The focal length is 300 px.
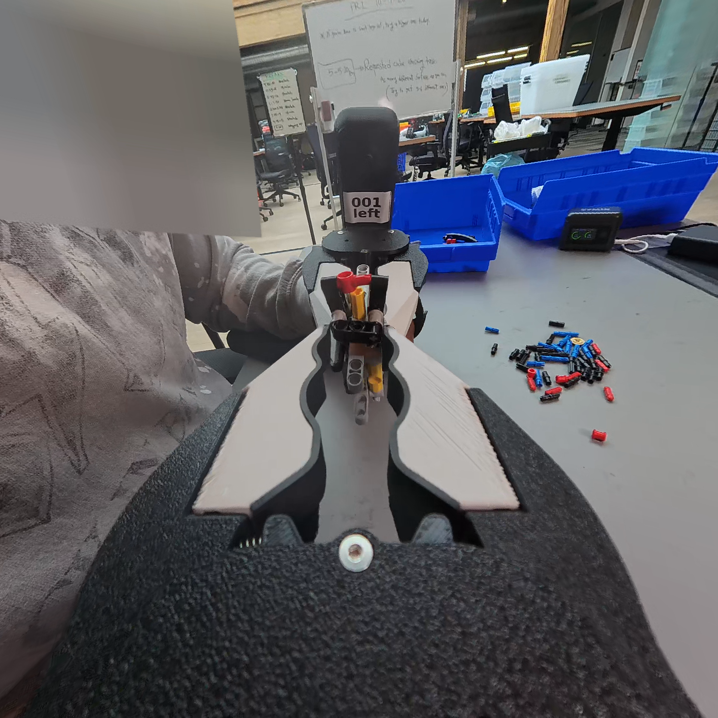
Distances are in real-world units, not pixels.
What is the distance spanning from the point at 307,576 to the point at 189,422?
22.9 cm

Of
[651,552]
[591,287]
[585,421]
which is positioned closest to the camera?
[651,552]

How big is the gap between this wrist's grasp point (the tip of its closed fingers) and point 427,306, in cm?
31.1

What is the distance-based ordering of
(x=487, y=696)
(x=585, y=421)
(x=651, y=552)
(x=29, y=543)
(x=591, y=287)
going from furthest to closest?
1. (x=591, y=287)
2. (x=585, y=421)
3. (x=651, y=552)
4. (x=29, y=543)
5. (x=487, y=696)

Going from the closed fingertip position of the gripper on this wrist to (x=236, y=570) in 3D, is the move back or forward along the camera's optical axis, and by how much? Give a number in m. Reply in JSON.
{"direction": "back", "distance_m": 0.103}

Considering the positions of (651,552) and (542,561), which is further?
(651,552)

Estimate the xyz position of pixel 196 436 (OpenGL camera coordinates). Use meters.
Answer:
(-0.042, -0.020, -0.078)

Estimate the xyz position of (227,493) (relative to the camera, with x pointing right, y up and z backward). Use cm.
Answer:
(-2.8, -2.9, -6.5)

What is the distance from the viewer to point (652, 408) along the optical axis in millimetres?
251

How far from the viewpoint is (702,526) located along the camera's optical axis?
182 millimetres

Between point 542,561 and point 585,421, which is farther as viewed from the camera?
point 585,421

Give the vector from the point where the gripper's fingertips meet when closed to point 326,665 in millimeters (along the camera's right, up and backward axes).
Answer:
(-4, -55, 112)

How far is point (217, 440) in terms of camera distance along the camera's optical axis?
77mm

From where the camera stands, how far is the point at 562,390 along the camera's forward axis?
0.280 m

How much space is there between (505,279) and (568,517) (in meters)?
0.475

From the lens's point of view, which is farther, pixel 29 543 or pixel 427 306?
pixel 427 306

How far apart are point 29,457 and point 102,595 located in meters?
0.138

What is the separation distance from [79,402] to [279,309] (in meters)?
0.213

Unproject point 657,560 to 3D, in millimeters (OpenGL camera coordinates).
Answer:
(170, -115, -171)

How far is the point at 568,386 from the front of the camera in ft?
0.917

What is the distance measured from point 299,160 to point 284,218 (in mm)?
1819

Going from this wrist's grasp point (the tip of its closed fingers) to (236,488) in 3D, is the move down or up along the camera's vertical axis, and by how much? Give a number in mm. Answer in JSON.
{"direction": "down", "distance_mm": 43}

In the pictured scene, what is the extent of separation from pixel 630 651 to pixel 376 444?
22.1 cm

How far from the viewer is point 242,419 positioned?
84mm

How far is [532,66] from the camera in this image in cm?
330.6

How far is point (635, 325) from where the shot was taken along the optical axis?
13.30 inches

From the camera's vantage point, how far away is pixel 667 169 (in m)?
0.503
